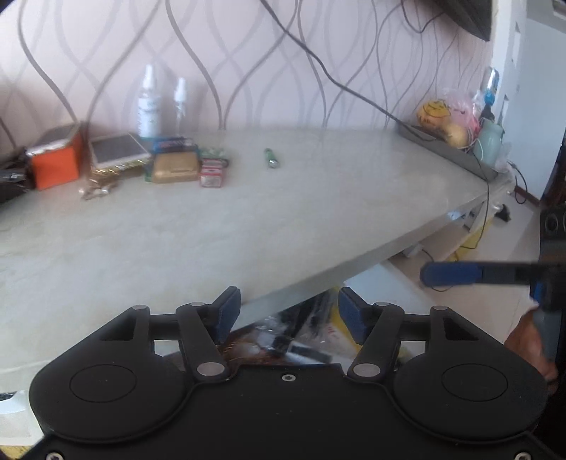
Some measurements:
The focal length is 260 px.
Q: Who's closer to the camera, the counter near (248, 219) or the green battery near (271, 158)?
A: the counter
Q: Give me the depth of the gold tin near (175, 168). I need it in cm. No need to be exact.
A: 28 centimeters
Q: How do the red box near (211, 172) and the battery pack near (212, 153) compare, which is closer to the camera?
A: the red box
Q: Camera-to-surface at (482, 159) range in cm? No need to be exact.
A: 54 centimeters
